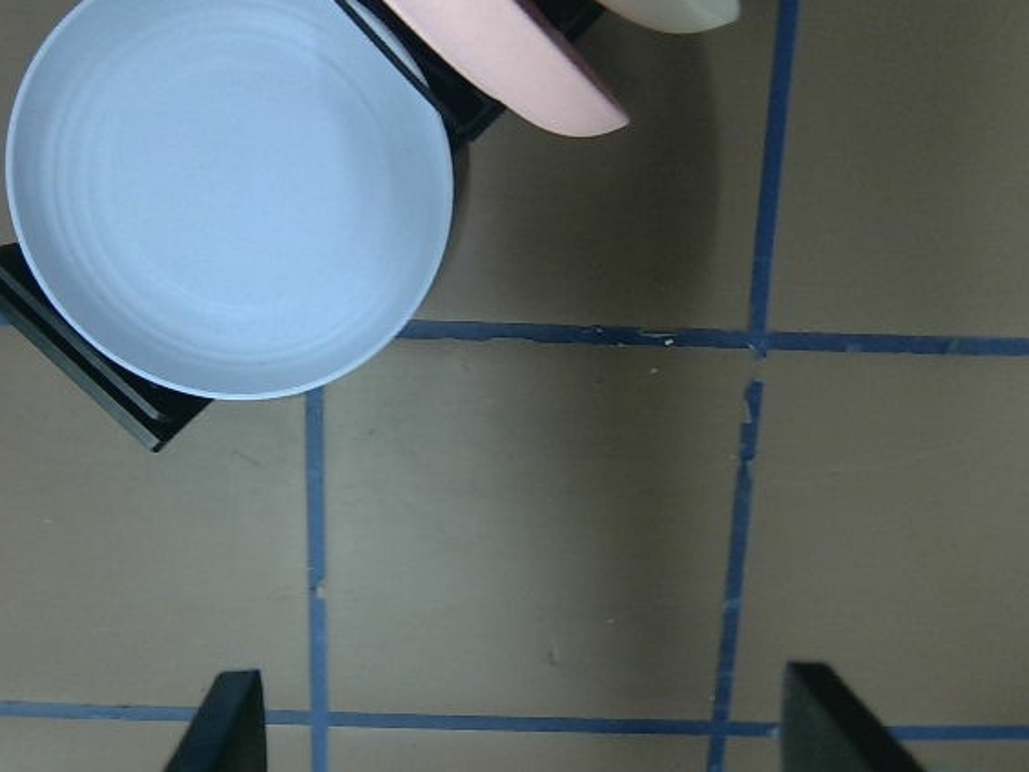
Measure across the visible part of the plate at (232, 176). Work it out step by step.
Physical size ≈ 20.3 cm
Edge pixels: (67, 17), (376, 351)
Size in pixels = √((376 − 67)² + (351 − 17)²) = 455 px
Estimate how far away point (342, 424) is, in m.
0.470
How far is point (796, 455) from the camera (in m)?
0.471
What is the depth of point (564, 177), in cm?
43.8
